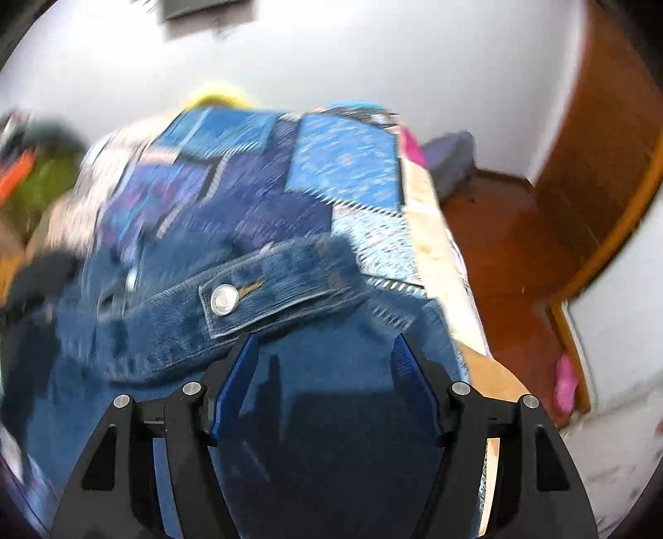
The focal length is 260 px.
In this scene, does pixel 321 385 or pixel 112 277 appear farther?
pixel 112 277

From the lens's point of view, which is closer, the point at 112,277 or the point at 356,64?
the point at 112,277

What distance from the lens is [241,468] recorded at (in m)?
0.110

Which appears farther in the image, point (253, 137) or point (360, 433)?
point (253, 137)

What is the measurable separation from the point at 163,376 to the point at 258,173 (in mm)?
347

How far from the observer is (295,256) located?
0.157m

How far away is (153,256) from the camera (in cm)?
18.7

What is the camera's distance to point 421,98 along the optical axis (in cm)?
99.8

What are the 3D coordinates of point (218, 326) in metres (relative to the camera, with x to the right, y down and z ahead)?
(-0.062, 0.031, 0.140)

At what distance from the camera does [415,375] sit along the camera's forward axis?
79 mm

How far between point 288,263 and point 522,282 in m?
1.218

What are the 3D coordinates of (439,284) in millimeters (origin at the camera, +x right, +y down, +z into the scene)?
(166, 13, 340)

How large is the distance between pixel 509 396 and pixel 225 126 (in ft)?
2.059

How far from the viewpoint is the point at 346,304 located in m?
0.160

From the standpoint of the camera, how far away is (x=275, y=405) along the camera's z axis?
0.133 meters

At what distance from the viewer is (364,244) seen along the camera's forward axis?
346 mm

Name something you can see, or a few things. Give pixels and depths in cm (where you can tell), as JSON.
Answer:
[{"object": "bed", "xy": [430, 231], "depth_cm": 41.2}, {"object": "metal button", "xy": [224, 300], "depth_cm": 14.4}, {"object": "wooden door", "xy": [613, 166]}]

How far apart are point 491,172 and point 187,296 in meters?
1.897
